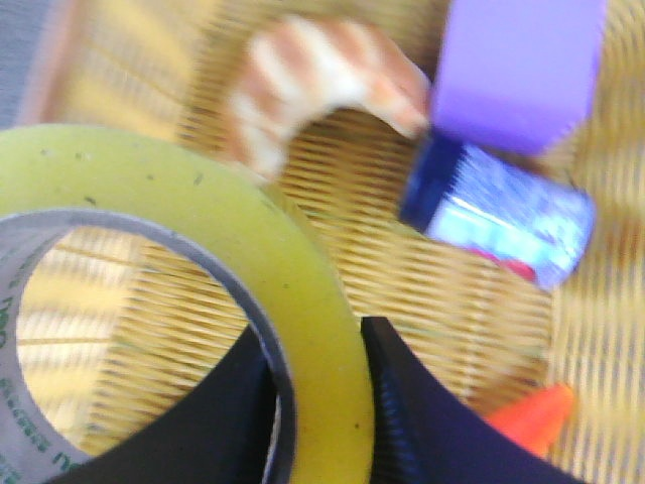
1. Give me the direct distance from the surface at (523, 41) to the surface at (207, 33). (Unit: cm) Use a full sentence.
The estimated distance from the surface at (207, 33) to the surface at (523, 41) is 16.5 cm.
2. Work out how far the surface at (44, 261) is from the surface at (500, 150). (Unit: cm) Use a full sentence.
The surface at (500, 150) lies at a distance from the surface at (44, 261) of about 22.0 cm.
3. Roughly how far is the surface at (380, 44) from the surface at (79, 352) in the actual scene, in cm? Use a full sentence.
The segment joining the surface at (380, 44) and the surface at (79, 352) has a length of 20.9 cm.
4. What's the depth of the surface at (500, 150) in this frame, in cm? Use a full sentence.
Seen from the camera, the surface at (500, 150) lies at a depth of 25.4 cm.
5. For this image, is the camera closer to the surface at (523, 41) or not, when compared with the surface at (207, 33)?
Yes.
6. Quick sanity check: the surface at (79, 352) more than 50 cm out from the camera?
No.
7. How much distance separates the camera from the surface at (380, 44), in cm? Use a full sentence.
The image puts the surface at (380, 44) at a depth of 24.7 cm.
